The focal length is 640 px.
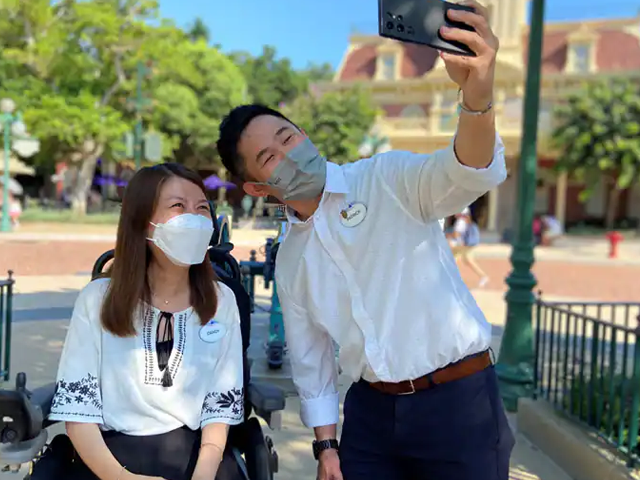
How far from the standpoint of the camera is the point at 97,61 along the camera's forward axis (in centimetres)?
2374

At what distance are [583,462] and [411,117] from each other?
2607 centimetres

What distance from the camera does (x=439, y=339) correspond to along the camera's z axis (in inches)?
66.0

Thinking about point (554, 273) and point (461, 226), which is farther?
point (554, 273)

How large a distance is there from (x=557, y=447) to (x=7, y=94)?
31.2 metres

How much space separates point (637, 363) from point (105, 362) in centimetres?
270

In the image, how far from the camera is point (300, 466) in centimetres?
366

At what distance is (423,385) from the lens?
1706 millimetres

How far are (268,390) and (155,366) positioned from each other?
1.36ft

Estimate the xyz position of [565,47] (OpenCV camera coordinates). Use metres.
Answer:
(11.41, -9.00, 30.32)

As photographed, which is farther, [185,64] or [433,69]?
[433,69]

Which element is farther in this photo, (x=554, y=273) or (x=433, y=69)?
(x=433, y=69)

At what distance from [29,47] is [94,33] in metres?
2.33

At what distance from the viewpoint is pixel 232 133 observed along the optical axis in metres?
1.88

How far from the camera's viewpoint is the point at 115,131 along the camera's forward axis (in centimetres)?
2273

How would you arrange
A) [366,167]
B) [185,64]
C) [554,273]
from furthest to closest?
[185,64]
[554,273]
[366,167]

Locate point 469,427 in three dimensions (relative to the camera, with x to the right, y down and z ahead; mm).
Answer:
(392, 493, 1707)

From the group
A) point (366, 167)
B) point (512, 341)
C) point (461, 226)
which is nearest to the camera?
point (366, 167)

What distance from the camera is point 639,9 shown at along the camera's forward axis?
2999cm

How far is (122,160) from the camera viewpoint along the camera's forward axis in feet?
89.7

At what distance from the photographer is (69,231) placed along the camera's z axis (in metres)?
20.1

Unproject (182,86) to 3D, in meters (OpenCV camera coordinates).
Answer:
(-6.28, -7.00, 29.13)

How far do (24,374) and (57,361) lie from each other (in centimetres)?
364
